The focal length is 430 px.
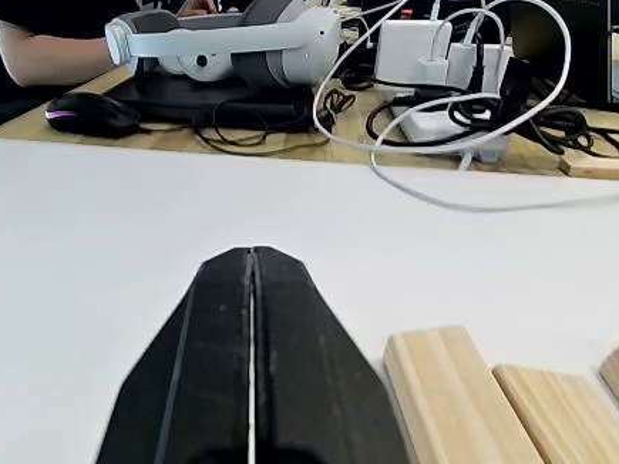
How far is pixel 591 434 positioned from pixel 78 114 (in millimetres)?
533

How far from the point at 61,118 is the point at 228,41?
0.221 meters

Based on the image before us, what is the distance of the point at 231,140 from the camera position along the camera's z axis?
498mm

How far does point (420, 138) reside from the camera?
0.474 meters

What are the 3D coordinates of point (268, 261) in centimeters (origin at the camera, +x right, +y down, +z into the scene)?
(-0.8, 0.6, 8.4)

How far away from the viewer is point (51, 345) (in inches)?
8.42

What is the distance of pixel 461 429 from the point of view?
16.4 centimetres

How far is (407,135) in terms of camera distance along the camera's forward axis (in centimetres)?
49.6

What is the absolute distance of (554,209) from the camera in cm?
37.9

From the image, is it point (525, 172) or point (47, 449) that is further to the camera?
point (525, 172)

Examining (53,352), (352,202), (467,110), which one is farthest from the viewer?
(467,110)

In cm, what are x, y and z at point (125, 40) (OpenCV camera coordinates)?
(-24.5, -25.6, 56.1)

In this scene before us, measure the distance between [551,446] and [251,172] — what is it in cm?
32.2

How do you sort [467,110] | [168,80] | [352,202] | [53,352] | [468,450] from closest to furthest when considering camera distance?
[468,450] < [53,352] < [352,202] < [467,110] < [168,80]

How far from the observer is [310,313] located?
69 mm

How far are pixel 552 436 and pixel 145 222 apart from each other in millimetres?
283

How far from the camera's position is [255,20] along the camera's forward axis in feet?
1.751

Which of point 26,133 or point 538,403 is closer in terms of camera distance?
point 538,403

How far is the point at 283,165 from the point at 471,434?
31.8 centimetres

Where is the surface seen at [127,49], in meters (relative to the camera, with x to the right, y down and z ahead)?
(-0.245, -0.246, 0.563)

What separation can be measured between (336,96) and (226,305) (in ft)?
1.990

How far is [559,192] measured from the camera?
1.334 ft

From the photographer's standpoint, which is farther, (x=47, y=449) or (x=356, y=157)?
(x=356, y=157)
